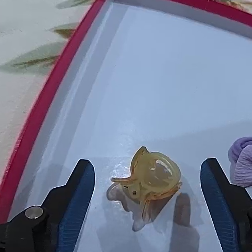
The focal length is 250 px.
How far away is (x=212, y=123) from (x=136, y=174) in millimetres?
81

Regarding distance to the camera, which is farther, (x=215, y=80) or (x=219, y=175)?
(x=215, y=80)

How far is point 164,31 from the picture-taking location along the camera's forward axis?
0.702 feet

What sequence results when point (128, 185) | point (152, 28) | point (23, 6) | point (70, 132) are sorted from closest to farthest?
point (128, 185) → point (70, 132) → point (152, 28) → point (23, 6)

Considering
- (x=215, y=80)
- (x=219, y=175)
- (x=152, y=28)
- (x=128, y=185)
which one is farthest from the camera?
(x=152, y=28)

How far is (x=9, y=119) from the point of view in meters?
0.168

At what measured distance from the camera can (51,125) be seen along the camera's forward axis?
0.154 meters

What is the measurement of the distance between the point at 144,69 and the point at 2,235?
15.5cm

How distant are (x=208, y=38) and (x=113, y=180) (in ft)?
0.542

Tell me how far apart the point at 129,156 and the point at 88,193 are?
0.052 meters

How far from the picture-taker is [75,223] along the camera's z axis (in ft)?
0.291

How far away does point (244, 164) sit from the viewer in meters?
0.149

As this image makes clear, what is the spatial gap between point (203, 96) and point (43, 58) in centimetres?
13.4

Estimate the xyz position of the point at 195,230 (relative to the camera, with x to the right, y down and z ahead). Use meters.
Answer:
(0.041, 0.065, 0.137)

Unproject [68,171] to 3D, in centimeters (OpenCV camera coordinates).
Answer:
(-3.5, 2.8, 14.7)

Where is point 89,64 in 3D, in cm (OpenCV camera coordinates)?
(-2.9, -4.7, 18.6)

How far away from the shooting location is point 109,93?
176mm

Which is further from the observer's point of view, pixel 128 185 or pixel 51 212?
pixel 128 185

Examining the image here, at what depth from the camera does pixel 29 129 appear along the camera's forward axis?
0.132m

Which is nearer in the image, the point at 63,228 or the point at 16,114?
the point at 63,228

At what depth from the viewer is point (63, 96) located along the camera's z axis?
0.166 metres

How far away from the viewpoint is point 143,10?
22.5 cm

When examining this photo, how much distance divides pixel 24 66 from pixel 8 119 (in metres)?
0.048
